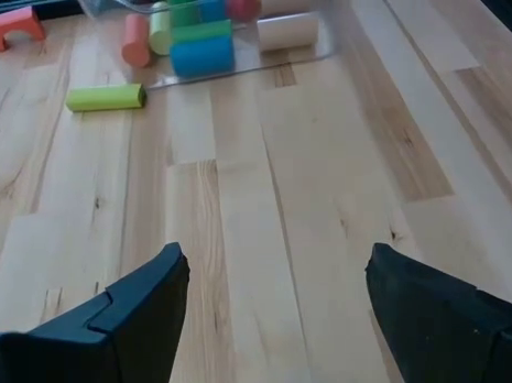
If the camera were pointing due north, would the green cylinder @ (204, 31) be west or east of the tan cylinder @ (290, 31)?
=> west
If a scanner swept across the photo starting from its left edge, which would it reach first, the green cylinder @ (204, 31) or the tan cylinder @ (290, 31)?
=> the green cylinder
